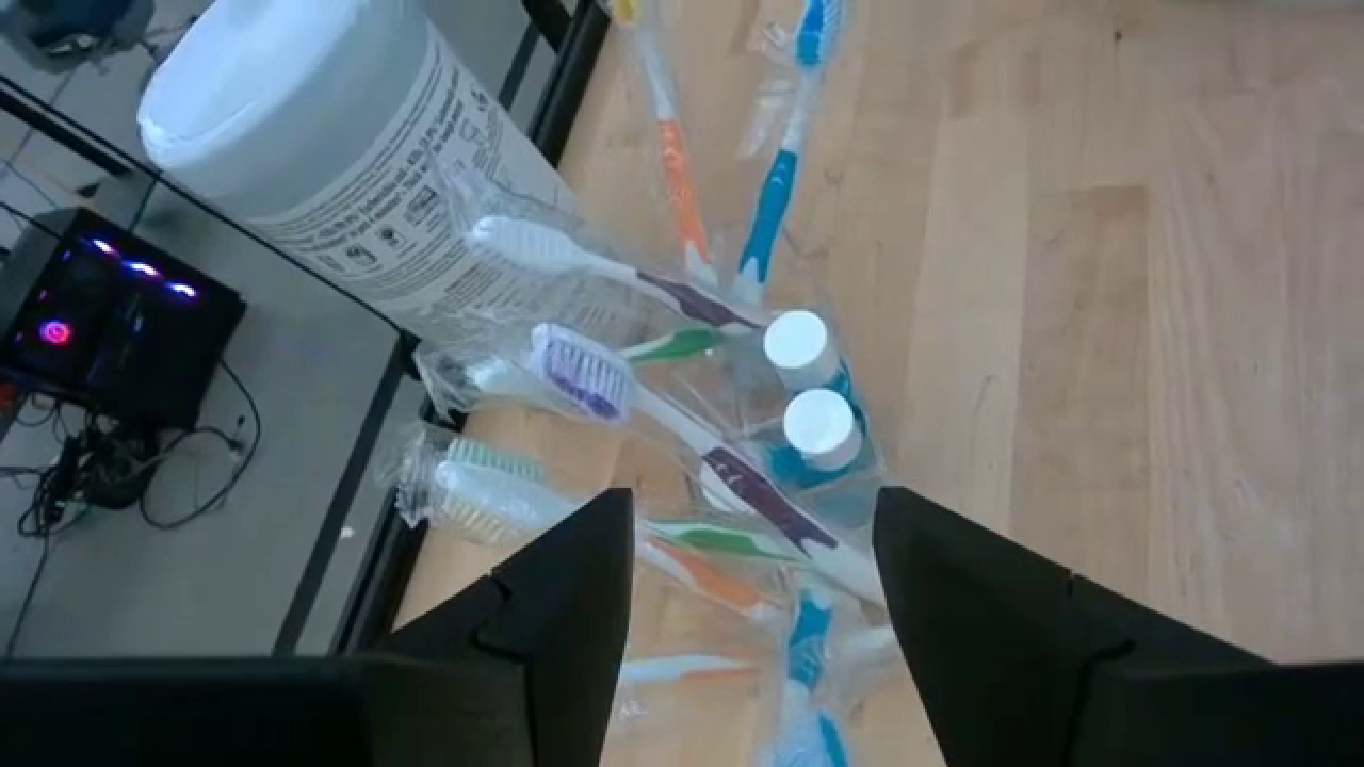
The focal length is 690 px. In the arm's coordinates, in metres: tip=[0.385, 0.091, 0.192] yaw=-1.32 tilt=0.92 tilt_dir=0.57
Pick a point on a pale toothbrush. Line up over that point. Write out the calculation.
Pale toothbrush: pixel (580, 369)
Spot straight below the gripper: (909, 667)
Error right in the image: about -0.055 m
Error up in the image: about 0.056 m
Image right, in the arm's axes = (cos(yaw), sin(yaw)) = (cos(-1.32), sin(-1.32)) = (0.248, -0.969)
Image up, in the arm's axes = (-sin(yaw), cos(yaw)) = (0.969, 0.248)
Move = error right * image right + error up * image up = -0.055 * (0.248, -0.969) + 0.056 * (0.969, 0.248) = (0.041, 0.067) m
Target = tip + move = (0.385, 0.091) + (0.041, 0.067) = (0.426, 0.158) m
Distance to move = sqrt(0.041^2 + 0.067^2) = 0.079 m
Lined up already (within 0.02 m)? 0.079 >= 0.02, so no
